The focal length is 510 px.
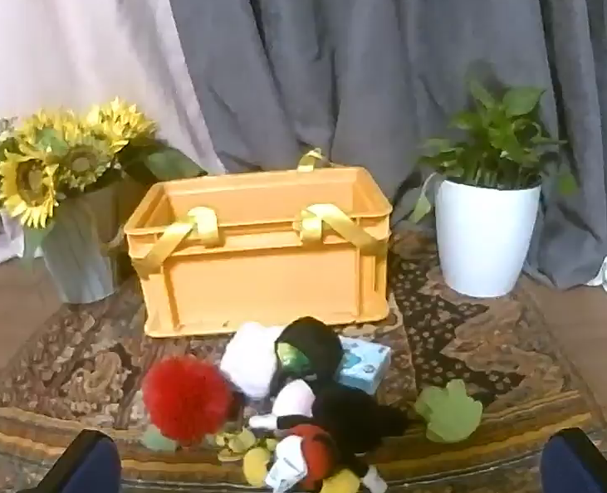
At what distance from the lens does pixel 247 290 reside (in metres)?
0.578

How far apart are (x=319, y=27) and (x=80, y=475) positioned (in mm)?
705

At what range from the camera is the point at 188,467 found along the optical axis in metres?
0.404

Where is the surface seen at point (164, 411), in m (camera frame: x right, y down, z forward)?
(-0.121, 0.140, 0.412)

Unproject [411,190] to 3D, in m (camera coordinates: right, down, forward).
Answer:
(0.168, -0.089, 0.784)

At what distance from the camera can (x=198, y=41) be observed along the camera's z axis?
2.333ft

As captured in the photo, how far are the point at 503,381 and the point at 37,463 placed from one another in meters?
0.470

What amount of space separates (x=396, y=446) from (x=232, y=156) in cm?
57.1

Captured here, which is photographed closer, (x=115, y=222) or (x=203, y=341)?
(x=203, y=341)

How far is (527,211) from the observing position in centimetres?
59.0

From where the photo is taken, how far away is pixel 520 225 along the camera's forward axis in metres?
0.594

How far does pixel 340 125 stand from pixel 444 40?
197 millimetres

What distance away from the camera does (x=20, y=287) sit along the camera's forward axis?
75.0 centimetres

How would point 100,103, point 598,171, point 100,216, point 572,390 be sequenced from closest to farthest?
1. point 572,390
2. point 598,171
3. point 100,216
4. point 100,103

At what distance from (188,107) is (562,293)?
0.634 meters

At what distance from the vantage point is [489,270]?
62.5 centimetres

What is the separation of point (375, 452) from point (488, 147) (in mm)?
377

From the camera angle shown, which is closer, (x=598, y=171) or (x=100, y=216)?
(x=598, y=171)

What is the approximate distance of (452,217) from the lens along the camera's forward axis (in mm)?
616

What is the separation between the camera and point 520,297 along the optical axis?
63.7cm

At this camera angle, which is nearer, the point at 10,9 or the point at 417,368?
the point at 417,368

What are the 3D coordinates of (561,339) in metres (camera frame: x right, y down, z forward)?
(0.306, 0.107, 0.544)

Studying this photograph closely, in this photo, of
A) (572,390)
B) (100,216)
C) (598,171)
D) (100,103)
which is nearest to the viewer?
(572,390)
